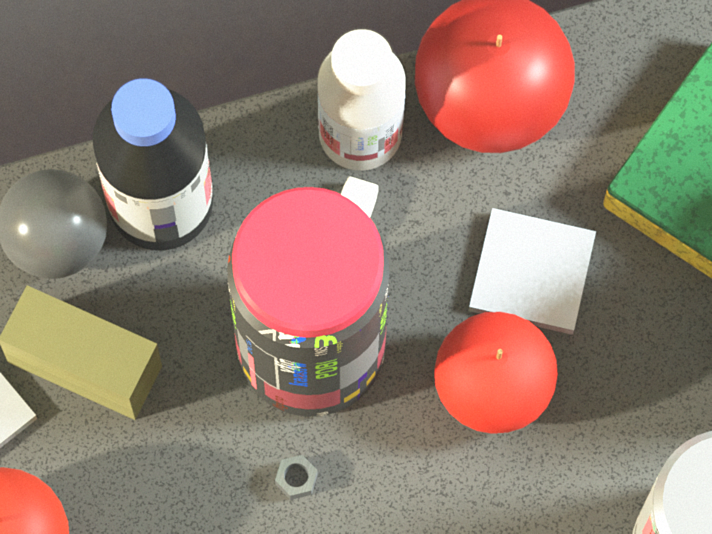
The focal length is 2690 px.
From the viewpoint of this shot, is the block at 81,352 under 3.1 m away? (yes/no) Yes.
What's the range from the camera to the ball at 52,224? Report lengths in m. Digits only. 1.36
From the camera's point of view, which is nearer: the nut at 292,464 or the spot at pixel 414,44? nut at 292,464
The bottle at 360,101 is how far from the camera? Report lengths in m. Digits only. 1.35
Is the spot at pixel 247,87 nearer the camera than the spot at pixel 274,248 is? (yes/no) No.
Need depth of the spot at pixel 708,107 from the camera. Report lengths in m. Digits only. 1.41
